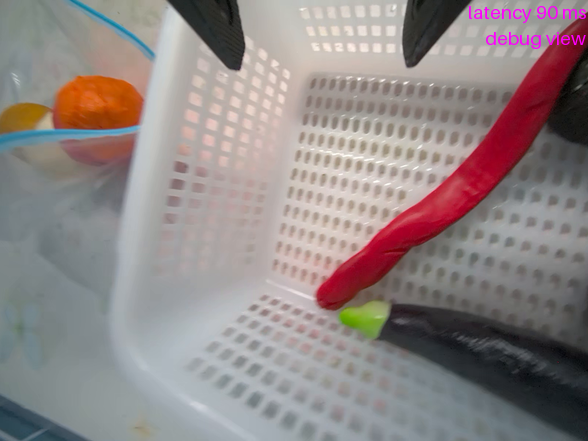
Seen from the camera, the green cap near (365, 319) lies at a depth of 17.3 centimeters.
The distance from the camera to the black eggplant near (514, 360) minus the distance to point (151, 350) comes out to -3.6 centimeters.
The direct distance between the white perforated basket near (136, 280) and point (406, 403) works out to 16.8 centimeters.
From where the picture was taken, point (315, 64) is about 22.1 centimeters away.
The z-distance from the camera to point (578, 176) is 14.1 centimeters.
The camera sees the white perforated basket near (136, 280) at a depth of 15.8 centimeters.
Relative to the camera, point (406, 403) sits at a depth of 14.2 centimeters.
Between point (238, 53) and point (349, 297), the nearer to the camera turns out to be point (238, 53).
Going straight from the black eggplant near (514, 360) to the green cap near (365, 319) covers 8.3 centimeters.
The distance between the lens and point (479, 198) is 15.0 centimeters.
